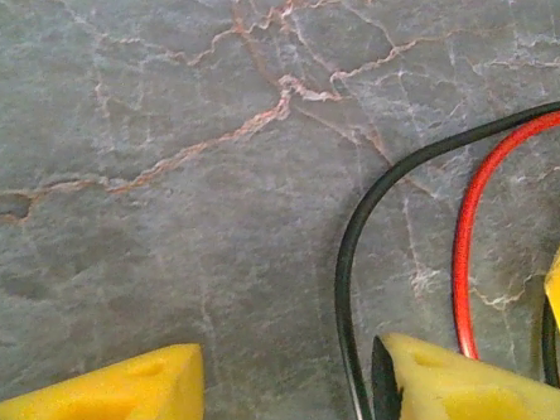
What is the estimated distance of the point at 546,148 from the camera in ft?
0.434

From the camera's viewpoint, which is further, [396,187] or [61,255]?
[396,187]

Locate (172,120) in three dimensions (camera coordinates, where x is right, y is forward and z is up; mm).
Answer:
(-21, 95, 17)

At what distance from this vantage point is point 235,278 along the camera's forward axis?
100 mm

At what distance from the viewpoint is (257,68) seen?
10.1cm

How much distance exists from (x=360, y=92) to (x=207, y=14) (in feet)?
0.123

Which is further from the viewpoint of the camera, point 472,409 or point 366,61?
point 366,61

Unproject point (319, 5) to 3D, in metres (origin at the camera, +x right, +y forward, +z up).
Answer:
(0.009, 0.107, 0.045)

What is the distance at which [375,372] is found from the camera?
90 mm

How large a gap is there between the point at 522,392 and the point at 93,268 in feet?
0.235

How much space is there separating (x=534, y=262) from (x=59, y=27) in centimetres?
12.4

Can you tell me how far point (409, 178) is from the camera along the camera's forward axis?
11.5 cm

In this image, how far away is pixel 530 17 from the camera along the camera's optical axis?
130mm

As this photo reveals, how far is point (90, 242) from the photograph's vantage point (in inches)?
3.54

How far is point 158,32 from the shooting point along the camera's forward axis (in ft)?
0.308

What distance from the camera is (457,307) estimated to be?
0.390 ft

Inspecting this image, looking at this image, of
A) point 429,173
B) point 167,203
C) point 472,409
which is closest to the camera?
point 472,409

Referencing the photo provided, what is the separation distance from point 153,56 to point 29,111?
0.080 feet

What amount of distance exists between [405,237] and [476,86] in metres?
0.044

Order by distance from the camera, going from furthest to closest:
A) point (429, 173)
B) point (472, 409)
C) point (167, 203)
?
point (429, 173), point (167, 203), point (472, 409)

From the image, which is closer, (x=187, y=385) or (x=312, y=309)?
(x=187, y=385)

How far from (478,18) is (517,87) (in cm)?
2.1

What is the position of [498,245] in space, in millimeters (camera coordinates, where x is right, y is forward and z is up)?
(56, 126, -9)
